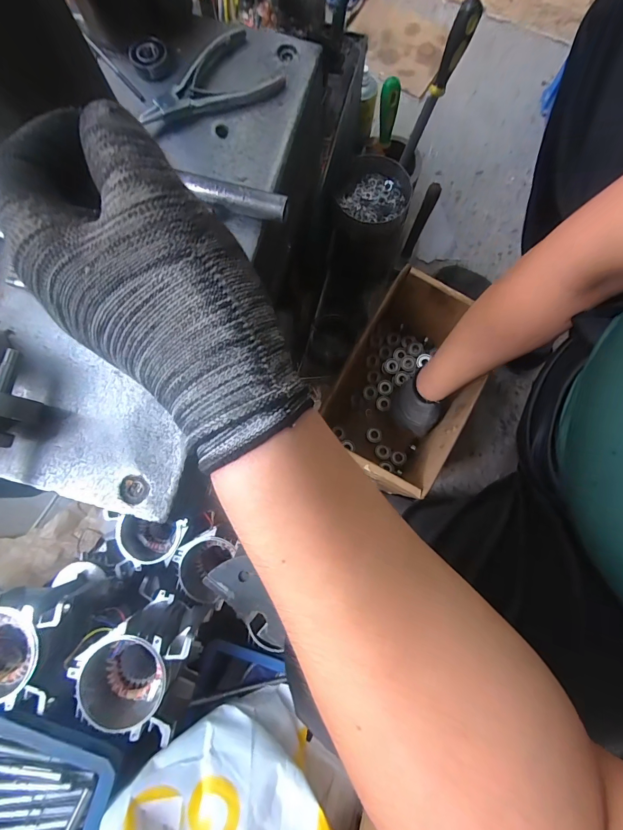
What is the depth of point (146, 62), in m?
0.334
